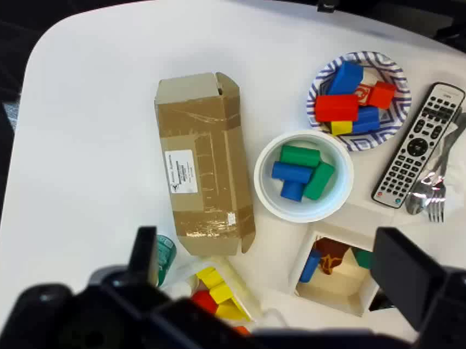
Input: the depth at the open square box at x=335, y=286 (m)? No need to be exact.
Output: about 0.74 m
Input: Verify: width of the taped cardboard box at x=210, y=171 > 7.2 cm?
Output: yes
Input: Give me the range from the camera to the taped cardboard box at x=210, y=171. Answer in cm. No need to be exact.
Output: about 66 cm
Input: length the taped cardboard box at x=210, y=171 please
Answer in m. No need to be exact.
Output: about 0.31 m
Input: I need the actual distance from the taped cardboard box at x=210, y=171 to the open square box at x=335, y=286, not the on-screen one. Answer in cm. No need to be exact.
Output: about 32 cm
